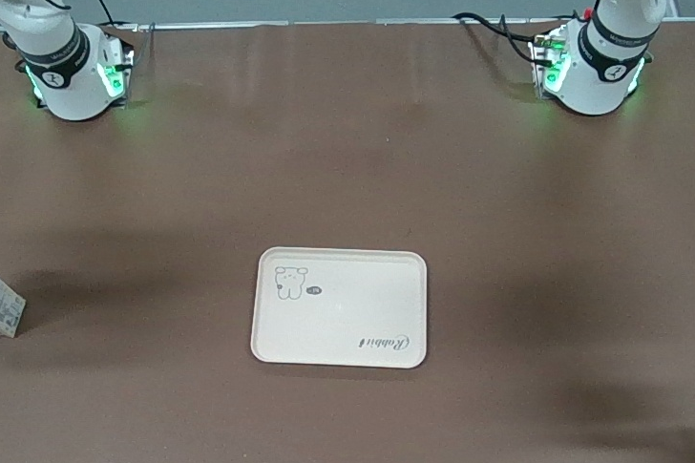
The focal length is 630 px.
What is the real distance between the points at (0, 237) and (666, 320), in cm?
123.5
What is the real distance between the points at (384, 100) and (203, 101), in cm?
37.0
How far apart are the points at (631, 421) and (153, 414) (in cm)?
80.3
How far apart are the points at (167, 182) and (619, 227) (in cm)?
86.6
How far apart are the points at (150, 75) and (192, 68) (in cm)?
9.0
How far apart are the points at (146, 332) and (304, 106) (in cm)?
55.2
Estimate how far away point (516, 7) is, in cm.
240.0
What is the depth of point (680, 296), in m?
1.13
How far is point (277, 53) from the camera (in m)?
1.33
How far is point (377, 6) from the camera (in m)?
2.41
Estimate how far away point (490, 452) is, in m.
1.03
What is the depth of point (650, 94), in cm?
126.9
